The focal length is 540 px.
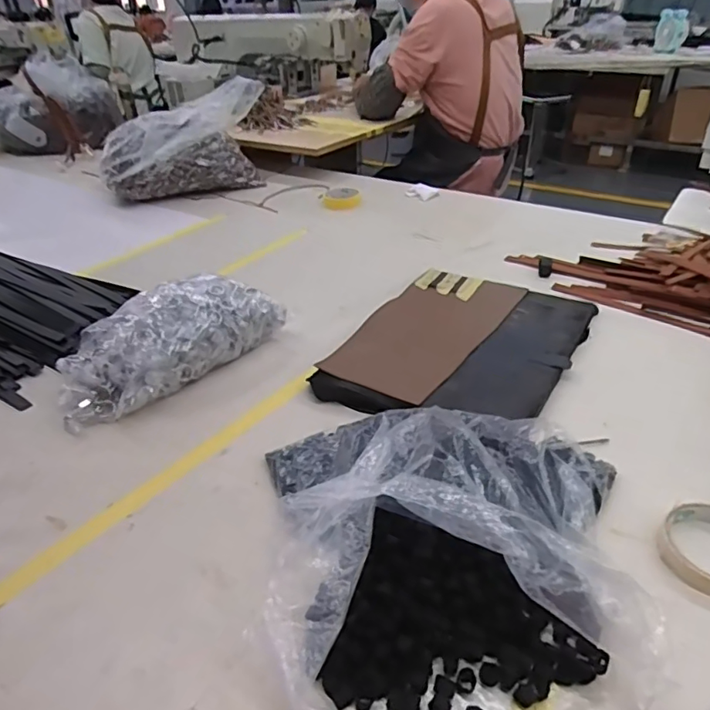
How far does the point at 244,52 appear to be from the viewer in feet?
6.81

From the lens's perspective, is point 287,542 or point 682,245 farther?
point 682,245

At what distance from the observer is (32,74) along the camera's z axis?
1554 millimetres

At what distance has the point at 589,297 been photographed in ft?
2.79

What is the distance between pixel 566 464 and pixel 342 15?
1.80m

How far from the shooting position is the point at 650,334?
29.81 inches

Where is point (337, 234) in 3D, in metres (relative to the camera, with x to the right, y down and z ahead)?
(-0.036, -0.252, 1.118)

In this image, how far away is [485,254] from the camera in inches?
40.25

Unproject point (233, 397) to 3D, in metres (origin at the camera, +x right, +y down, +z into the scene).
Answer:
(-0.151, 0.053, 0.668)

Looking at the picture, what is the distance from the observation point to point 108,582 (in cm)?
45.0

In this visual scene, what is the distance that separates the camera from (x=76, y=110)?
163.4 cm

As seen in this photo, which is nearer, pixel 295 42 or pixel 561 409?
pixel 561 409

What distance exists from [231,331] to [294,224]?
21.13 inches

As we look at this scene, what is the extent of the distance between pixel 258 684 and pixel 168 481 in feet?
0.78

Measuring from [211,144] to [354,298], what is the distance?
2.255 ft

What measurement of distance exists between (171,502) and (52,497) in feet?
0.42

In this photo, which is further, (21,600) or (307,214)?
(307,214)

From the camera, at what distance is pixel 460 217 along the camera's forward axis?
1.16 metres

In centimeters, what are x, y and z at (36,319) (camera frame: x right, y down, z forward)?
(-45.7, -5.2, 77.1)

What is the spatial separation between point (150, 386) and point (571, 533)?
47.3 centimetres

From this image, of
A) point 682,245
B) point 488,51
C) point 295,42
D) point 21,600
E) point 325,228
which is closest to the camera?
point 21,600

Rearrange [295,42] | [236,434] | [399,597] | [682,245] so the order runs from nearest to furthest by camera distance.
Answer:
1. [399,597]
2. [236,434]
3. [682,245]
4. [295,42]

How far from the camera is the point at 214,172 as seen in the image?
1.30 meters
